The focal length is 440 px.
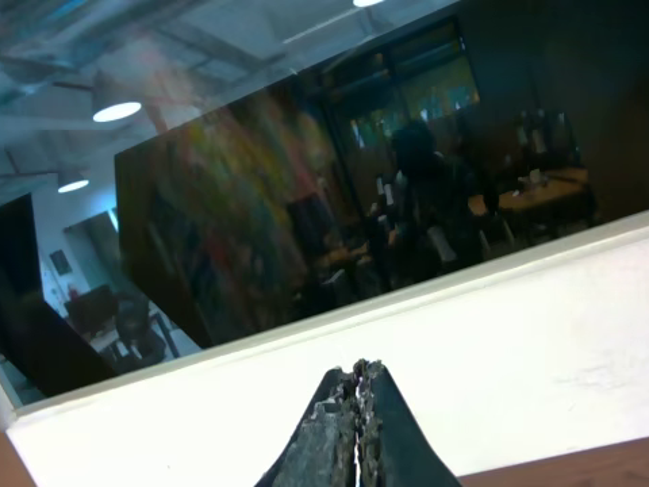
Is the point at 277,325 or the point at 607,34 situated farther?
the point at 277,325

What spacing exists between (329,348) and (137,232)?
49.0cm

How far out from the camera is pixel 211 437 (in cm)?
92.4

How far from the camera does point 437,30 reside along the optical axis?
2.643 ft

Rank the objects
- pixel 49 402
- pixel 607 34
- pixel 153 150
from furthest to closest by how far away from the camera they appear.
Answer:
pixel 49 402
pixel 153 150
pixel 607 34

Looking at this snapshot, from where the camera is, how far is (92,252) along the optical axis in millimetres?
973

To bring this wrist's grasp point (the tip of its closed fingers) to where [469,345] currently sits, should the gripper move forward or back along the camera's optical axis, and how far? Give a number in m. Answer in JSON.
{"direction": "forward", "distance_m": 0.673}

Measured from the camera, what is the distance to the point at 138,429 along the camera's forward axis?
0.96 meters

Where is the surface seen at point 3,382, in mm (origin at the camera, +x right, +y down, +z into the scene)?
(-744, 322, 1048)

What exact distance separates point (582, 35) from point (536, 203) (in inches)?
12.08

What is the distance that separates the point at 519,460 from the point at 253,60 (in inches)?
36.08

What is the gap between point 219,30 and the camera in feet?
2.81

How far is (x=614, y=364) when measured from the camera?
0.72 metres

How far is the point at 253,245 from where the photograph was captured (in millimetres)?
951

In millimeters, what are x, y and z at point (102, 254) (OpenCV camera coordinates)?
(-481, 25, 972)

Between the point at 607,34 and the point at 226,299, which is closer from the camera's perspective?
the point at 607,34

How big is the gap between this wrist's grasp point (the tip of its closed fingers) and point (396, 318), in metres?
0.71

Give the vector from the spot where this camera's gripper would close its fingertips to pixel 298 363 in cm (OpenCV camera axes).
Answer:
(-5.4, 19.5, 75.0)

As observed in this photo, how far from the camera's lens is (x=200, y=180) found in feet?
3.08

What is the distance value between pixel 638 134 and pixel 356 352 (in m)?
0.65

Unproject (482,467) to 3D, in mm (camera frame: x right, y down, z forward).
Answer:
(299, 425, 815)

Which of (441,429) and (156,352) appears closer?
(441,429)

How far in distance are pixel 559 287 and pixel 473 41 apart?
47.2cm

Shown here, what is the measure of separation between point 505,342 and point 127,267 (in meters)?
0.78

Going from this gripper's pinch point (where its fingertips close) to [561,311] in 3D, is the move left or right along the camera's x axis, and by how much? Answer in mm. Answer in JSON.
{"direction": "right", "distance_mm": 398}

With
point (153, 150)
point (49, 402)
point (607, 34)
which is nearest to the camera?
point (607, 34)

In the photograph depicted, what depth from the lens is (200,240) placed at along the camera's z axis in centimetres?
96.3
